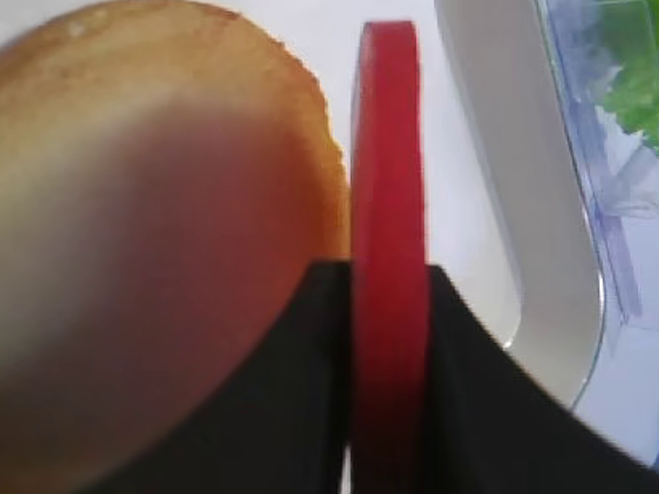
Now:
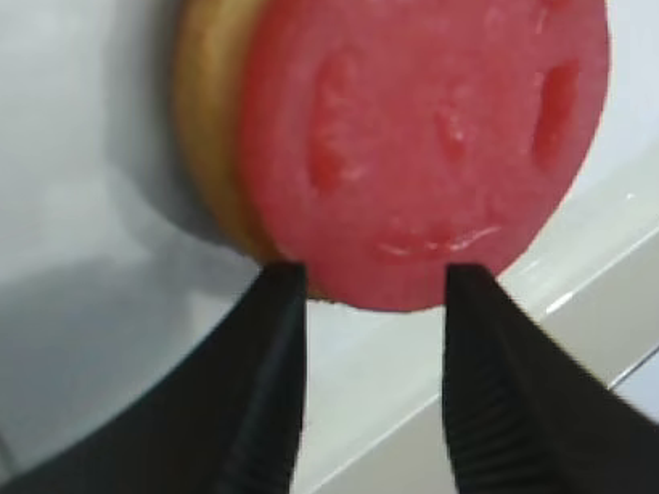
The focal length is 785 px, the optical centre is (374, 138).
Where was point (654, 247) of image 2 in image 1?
hidden
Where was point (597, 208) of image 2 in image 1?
hidden
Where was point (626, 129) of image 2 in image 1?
hidden
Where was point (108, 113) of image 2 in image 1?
out of view
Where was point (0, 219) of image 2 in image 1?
out of view
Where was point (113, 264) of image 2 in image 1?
out of view
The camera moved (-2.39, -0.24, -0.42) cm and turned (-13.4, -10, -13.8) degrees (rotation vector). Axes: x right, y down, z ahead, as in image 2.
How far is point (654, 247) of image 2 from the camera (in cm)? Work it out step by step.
Same point in image 1: hidden, so can't triangulate
Estimated depth ≈ 24.9 cm
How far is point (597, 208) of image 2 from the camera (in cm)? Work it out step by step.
Same point in image 1: hidden, so can't triangulate
Estimated depth ≈ 22.6 cm
